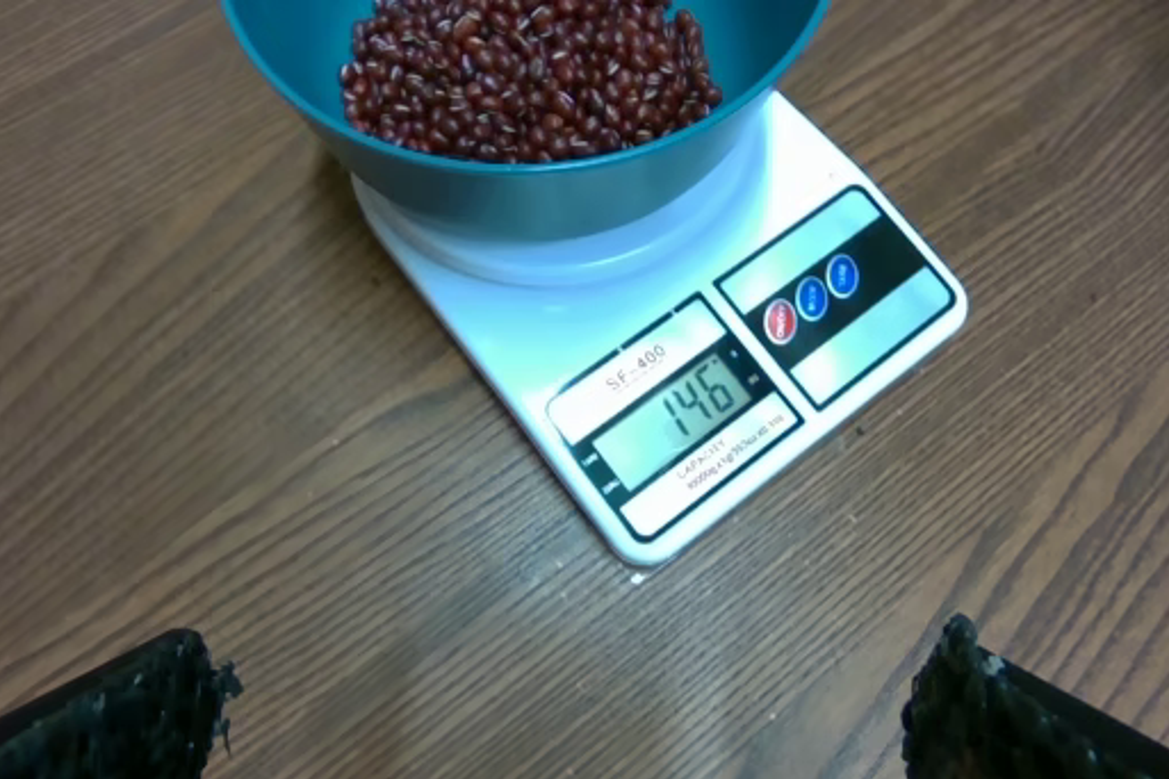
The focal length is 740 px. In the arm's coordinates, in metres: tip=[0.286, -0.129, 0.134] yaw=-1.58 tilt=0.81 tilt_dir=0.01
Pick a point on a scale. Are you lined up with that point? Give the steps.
Scale: at (851, 342)
Going straight down, the gripper lands at: (583, 681)
Error right in the picture ≈ 0.089 m
Error up in the picture ≈ 0.107 m
Picture right, in the arm's axes = (cos(yaw), sin(yaw)) = (cos(-1.58), sin(-1.58)) = (-0.009, -1.000)
Picture up, in the arm's axes = (-sin(yaw), cos(yaw)) = (1.000, -0.009)
Move = error right × picture right + error up × picture up = 0.089 × (-0.009, -1.000) + 0.107 × (1.000, -0.009) = (0.106, -0.090) m
Target = tip + move = (0.286, -0.129) + (0.106, -0.090) = (0.392, -0.219) m
Length of the move = √(0.106² + (-0.090)²) = 0.139 m
Lined up (within 0.02 m)? 0.139 ≥ 0.02, so no
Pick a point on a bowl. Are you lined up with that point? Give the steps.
Bowl: at (534, 201)
Going straight down, the gripper lands at: (583, 681)
Error right in the picture ≈ -0.012 m
Error up in the picture ≈ 0.113 m
Picture right, in the arm's axes = (cos(yaw), sin(yaw)) = (cos(-1.58), sin(-1.58)) = (-0.009, -1.000)
Picture up, in the arm's axes = (-sin(yaw), cos(yaw)) = (1.000, -0.009)
Move = error right × picture right + error up × picture up = -0.012 × (-0.009, -1.000) + 0.113 × (1.000, -0.009) = (0.113, 0.011) m
Target = tip + move = (0.286, -0.129) + (0.113, 0.011) = (0.399, -0.118) m
Length of the move = √(0.113² + 0.011²) = 0.114 m
Lined up (within 0.02 m)? 0.114 ≥ 0.02, so no
